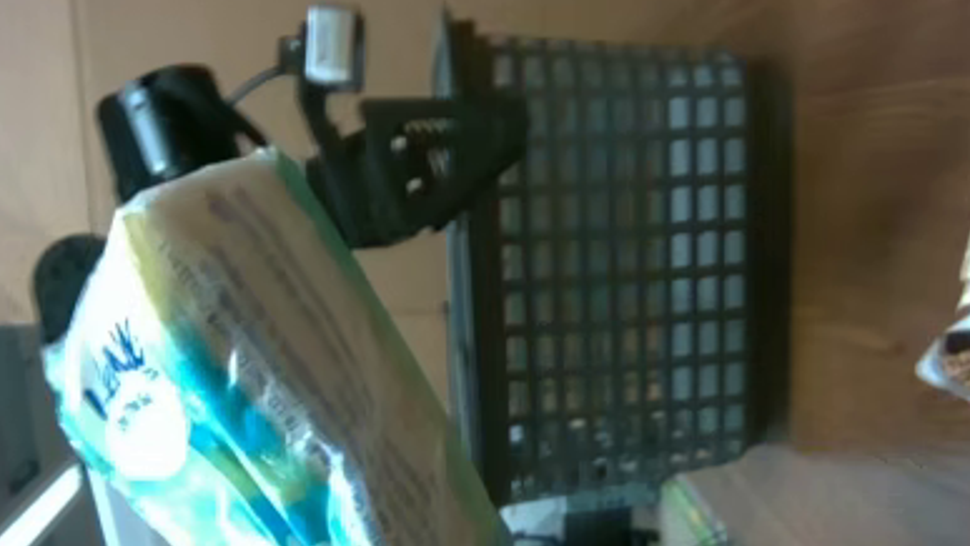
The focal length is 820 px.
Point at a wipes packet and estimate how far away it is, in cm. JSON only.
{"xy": [249, 409], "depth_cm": 8.8}
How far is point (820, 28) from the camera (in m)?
0.593
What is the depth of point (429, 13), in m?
0.926
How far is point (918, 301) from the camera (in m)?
0.499
